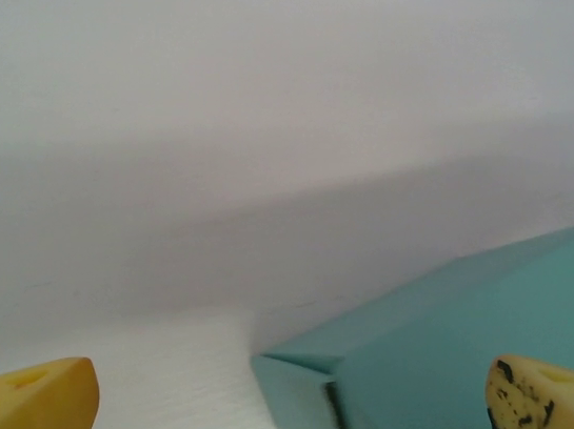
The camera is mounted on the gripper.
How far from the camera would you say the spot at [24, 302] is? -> ~18.4 centimeters
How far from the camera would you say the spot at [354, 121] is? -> ~26.0 centimeters
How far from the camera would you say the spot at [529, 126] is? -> ~30.5 centimeters
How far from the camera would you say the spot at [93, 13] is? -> ~22.7 centimeters
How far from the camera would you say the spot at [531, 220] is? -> ~28.3 centimeters
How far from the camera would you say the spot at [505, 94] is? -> ~30.6 centimeters
